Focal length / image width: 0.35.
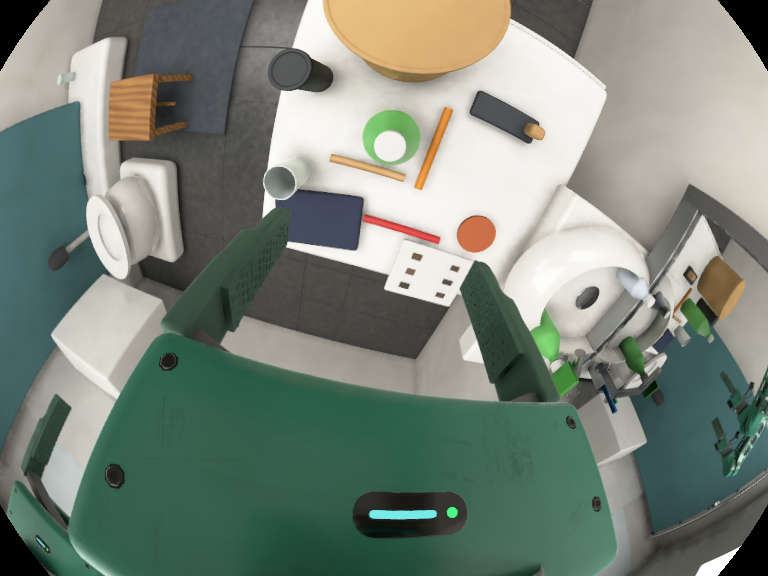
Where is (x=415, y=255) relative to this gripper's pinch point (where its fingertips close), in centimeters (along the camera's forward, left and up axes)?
(40.6, -6.7, 4.8)

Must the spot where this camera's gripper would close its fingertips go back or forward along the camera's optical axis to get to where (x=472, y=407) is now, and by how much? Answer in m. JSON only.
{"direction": "back", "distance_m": 0.094}

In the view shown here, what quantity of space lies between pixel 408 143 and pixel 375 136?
0.038 metres

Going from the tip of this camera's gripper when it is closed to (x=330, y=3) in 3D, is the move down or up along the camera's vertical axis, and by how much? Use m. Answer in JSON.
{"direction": "up", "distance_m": 0.282}

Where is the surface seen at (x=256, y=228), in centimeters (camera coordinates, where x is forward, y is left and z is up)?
(10.5, 5.6, 2.6)

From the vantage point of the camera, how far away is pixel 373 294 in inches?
68.77

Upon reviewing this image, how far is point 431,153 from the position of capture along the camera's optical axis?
0.416m

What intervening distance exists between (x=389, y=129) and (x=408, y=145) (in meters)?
0.031

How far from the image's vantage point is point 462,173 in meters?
0.448

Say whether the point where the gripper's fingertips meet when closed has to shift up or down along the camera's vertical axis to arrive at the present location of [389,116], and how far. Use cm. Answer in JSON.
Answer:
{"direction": "up", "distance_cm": 18.1}

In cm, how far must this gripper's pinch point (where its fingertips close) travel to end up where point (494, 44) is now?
27.1

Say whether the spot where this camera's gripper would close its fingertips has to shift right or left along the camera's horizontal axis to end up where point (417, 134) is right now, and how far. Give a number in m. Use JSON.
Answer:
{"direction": "right", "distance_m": 0.042}

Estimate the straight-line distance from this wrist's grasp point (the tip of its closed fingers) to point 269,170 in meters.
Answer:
0.341

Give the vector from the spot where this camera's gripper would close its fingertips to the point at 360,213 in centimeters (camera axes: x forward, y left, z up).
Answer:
(34.9, 4.4, 12.2)

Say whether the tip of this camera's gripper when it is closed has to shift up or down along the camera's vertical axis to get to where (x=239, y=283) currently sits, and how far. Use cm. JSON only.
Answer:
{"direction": "down", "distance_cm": 1.9}

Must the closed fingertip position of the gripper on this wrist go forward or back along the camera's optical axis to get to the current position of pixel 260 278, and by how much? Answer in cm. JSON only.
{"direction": "back", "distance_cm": 4.0}

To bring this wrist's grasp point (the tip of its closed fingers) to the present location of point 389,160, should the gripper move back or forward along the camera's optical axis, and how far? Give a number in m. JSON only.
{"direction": "forward", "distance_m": 0.099}

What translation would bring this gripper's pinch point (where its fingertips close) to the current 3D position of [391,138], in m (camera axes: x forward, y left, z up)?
(0.084, -0.008, 0.124)

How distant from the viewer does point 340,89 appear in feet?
1.185

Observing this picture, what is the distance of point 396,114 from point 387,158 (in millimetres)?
84
